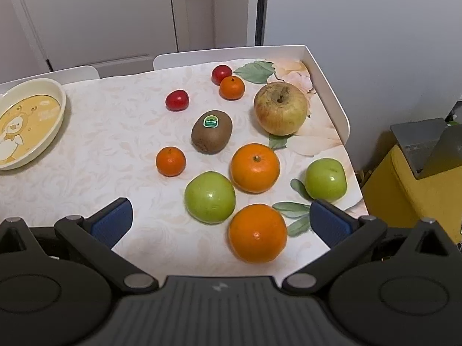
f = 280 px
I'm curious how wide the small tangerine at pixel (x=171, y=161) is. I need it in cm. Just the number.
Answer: 3.8
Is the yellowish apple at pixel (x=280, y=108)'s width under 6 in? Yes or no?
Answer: Yes.
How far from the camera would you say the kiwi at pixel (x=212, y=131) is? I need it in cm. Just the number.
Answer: 34.8
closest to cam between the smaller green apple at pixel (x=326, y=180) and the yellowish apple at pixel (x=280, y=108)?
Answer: smaller green apple
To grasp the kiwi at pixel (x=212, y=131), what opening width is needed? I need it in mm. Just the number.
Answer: 50
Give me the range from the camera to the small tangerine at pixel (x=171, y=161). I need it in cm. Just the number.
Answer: 33.1
